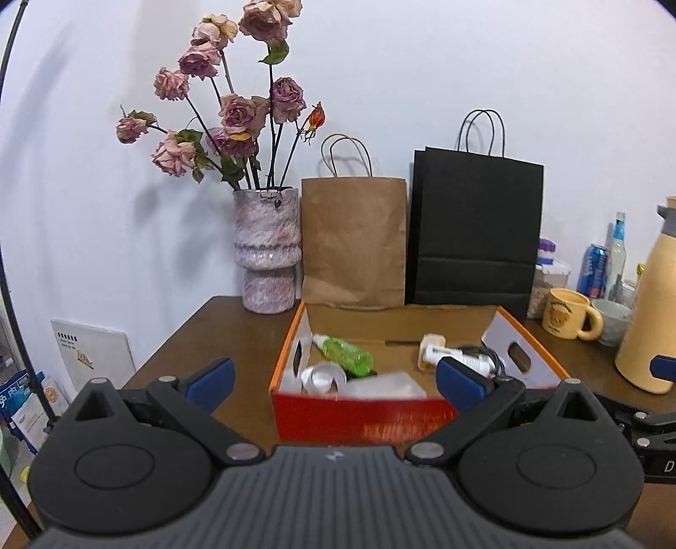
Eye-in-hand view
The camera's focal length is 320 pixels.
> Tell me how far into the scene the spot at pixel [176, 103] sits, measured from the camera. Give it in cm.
58.1 centimeters
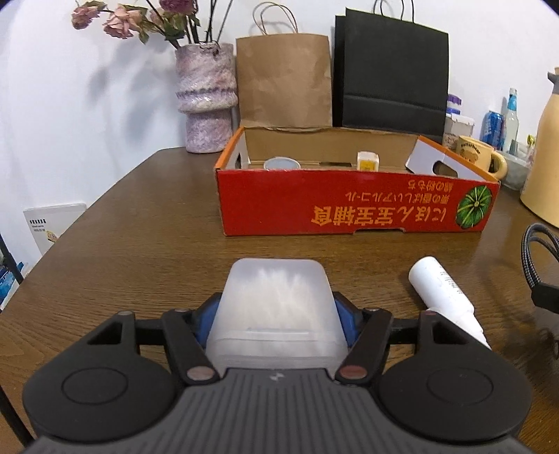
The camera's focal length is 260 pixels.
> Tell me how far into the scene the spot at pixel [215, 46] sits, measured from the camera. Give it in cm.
39.8 centimeters
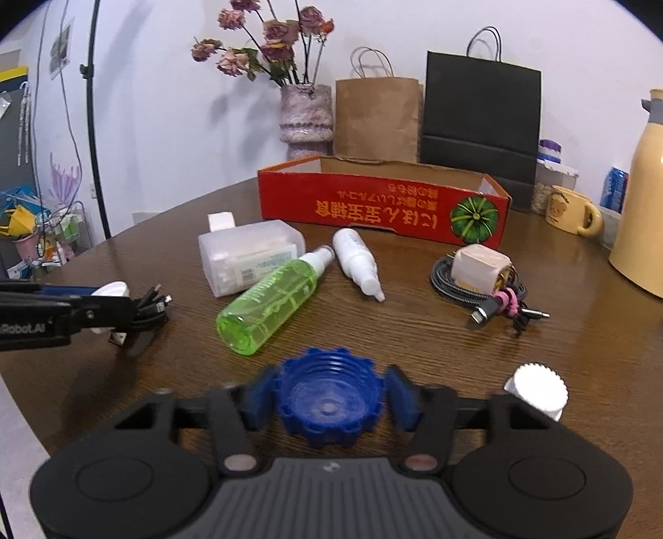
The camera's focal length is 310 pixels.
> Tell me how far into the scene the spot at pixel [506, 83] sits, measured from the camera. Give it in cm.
43.4 centimeters
